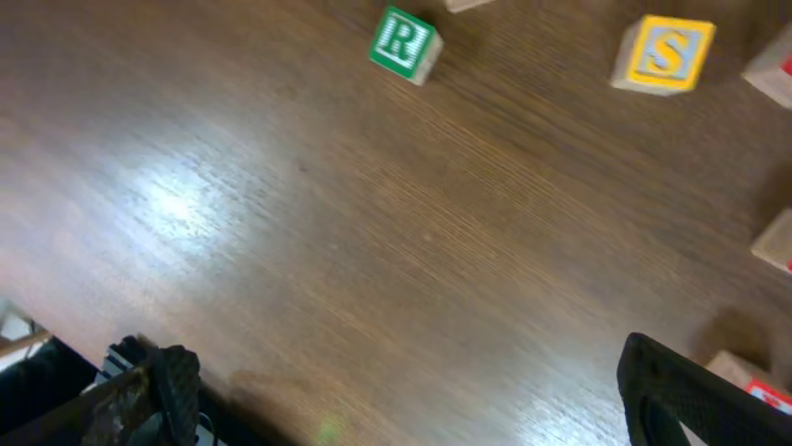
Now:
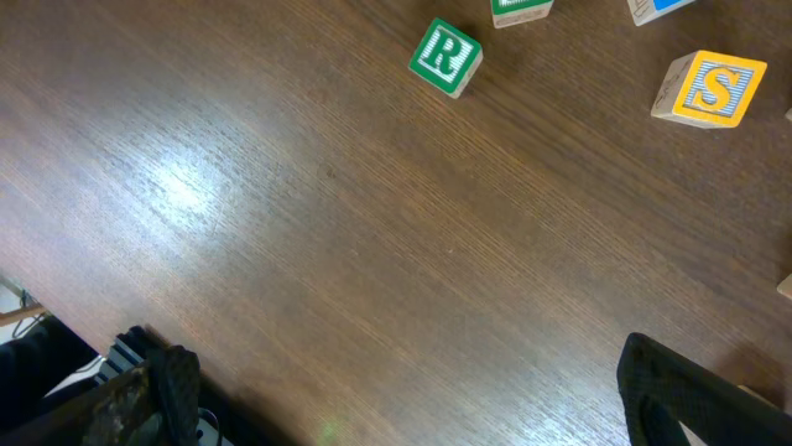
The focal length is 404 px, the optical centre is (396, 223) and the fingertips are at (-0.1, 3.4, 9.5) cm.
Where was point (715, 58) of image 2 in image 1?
[663, 22]
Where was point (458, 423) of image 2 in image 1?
[450, 410]
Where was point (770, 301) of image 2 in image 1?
[745, 263]
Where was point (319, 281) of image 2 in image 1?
[303, 277]
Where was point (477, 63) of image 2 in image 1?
[437, 48]
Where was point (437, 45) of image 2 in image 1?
[393, 32]
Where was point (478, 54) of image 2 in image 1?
[435, 38]
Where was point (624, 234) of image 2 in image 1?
[596, 207]
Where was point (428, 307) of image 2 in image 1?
[411, 296]
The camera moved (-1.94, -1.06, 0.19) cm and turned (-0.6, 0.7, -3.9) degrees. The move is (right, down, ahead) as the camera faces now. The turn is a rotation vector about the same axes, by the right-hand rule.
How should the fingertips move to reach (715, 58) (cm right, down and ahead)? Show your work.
Same point in image 1: (663, 22)
Lens distortion: small
With the camera's turn undone = (663, 22) rotated by (0.6, -0.7, 3.9) degrees = (670, 37)
Shift in x = 670 - 715 = -45 px
Pixels from centre = 670 - 396 = 274 px
Depth = (focal length * move right - pixels from centre * move ahead) / shift = (404 * (-1.94) - 274 * 0.19) / (-45) = (-783.76 - 52.06) / (-45) = -835.82 / (-45) = 18.6 cm
Right of the camera ≈ 14.9 cm
Down from the camera ≈ -7.7 cm
From the fingertips = (right, down, depth) - fingertips = (14.9, -7.7, 18.6) - (-0.1, 3.4, 9.5) = (15.0, -11.1, 9.1) cm
Would closing now pinch that exact spot? no
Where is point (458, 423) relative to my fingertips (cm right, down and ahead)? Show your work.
Same point in image 1: (450, 410)
Lens distortion: small
With the camera's turn undone = (450, 410) rotated by (0.6, -0.7, 3.9) degrees = (432, 408)
Shift in x = 432 - 458 = -26 px
Pixels from centre = 432 - 396 = 36 px
Depth = (focal length * move right - pixels from centre * move ahead) / shift = (404 * (-1.94) - 36 * 0.19) / (-26) = (-783.76 - 6.84) / (-26) = -790.6 / (-26) = 30.4 cm
Right of the camera = (x - centre x) * depth / focal length = (458 - 396) * 30.4 / 404 = 4.7 cm
Down from the camera = (y - centre y) * depth / focal length = (423 - 223) * 30.4 / 404 = 15.0 cm
From the fingertips = (right, down, depth) - fingertips = (4.7, 15.0, 30.4) - (-0.1, 3.4, 9.5) = (4.8, 11.6, 20.9) cm
Would closing now pinch that exact spot? no
